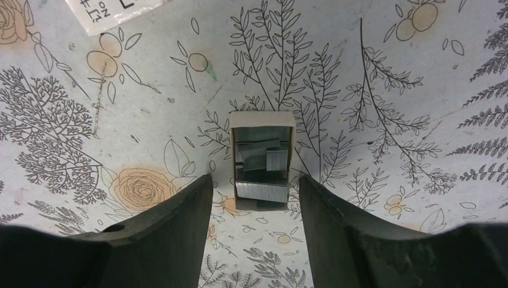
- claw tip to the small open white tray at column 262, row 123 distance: 44mm
